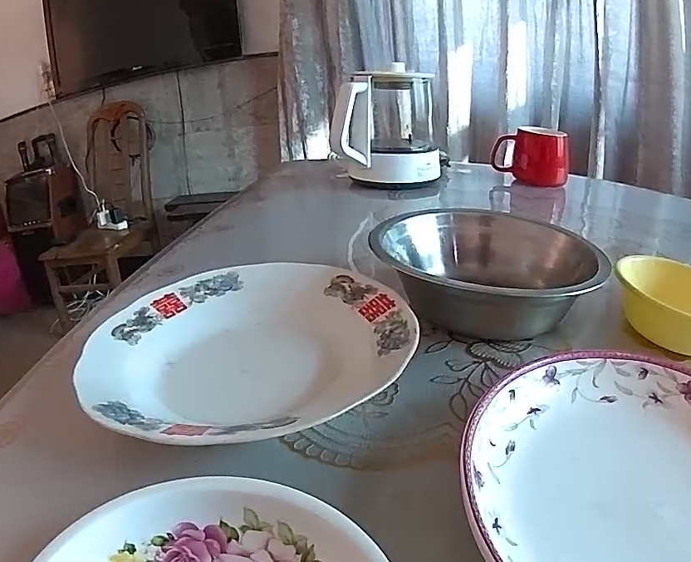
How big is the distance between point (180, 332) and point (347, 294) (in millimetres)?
114

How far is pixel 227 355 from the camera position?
317 millimetres

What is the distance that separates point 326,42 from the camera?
1828 millimetres

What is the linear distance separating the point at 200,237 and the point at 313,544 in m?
0.45

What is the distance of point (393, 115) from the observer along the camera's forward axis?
27.04 inches

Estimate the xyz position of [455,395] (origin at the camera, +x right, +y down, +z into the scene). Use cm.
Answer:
(6.4, 6.4, 28.4)

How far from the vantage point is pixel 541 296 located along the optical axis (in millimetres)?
285

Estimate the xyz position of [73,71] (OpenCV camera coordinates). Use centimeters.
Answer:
(-124.3, -109.3, 206.1)

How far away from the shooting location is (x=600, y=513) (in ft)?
0.63

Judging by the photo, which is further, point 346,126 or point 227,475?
point 346,126

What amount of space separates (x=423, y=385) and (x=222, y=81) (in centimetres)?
204.5

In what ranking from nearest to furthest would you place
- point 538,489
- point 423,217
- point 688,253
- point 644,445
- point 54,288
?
point 538,489
point 644,445
point 423,217
point 688,253
point 54,288

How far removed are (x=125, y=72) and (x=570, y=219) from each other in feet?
6.89

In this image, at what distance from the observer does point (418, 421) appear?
26.4 centimetres

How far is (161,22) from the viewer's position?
192.7cm

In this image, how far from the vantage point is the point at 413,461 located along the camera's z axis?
23.5 cm

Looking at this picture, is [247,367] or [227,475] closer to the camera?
[227,475]

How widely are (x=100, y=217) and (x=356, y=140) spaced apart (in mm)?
1801

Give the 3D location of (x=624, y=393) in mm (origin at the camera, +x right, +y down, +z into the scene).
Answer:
(165, 57, 264)

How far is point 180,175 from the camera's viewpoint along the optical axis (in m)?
2.22

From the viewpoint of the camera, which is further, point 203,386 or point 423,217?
point 423,217

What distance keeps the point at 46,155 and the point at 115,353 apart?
98.00 inches

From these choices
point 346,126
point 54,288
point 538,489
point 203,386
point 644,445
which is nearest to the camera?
point 538,489
